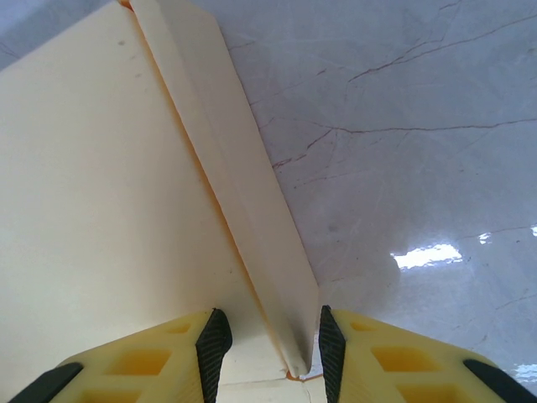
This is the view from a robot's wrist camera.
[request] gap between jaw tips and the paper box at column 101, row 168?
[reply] 63 mm
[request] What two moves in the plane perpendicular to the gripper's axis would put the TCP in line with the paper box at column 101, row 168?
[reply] left 44 mm and up 43 mm
